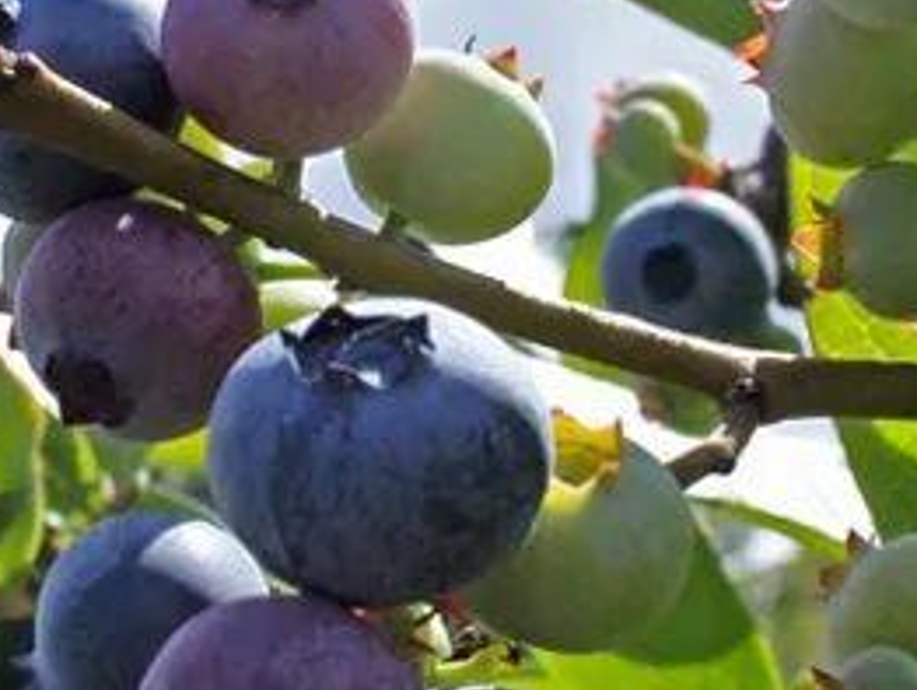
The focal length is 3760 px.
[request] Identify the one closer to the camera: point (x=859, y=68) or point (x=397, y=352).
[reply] The closer one is point (x=397, y=352).
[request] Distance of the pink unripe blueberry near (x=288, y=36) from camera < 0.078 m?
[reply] Nope
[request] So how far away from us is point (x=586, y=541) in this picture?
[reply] That's 0.182 m.
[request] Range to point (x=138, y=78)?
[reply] Roughly 0.185 m from the viewpoint.
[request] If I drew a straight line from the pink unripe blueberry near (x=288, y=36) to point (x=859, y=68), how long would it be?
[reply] Close to 0.033 m.
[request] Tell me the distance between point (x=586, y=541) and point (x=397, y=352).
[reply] About 0.018 m.
